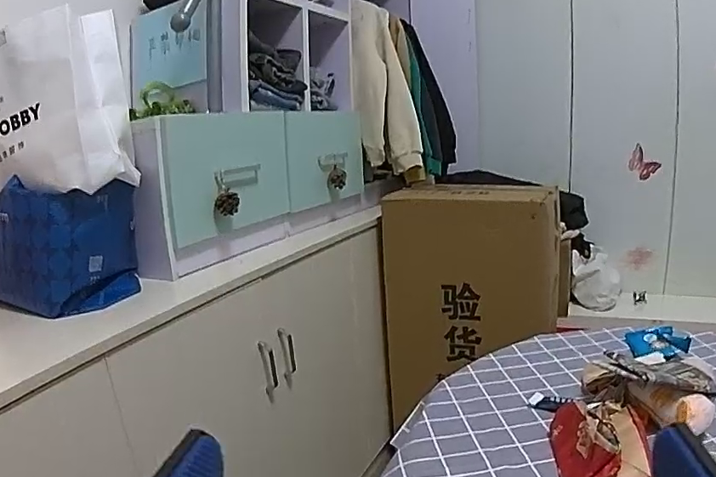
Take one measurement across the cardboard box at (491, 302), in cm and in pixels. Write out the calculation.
True size: about 46.9 cm
Edge pixels: (385, 306), (558, 300)
Apparent size = sqrt((558 - 385)^2 + (306 - 300)^2) = 173 px
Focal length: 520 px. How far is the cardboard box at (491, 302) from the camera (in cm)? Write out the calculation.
Distance = focal length * true size / apparent size = 520 * 46.9 / 173 = 141.0 cm
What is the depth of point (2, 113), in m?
0.61
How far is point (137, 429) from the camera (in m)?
0.66
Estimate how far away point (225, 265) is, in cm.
95.3
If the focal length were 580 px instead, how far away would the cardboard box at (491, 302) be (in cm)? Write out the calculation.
Distance = focal length * true size / apparent size = 580 * 46.9 / 173 = 157.2 cm
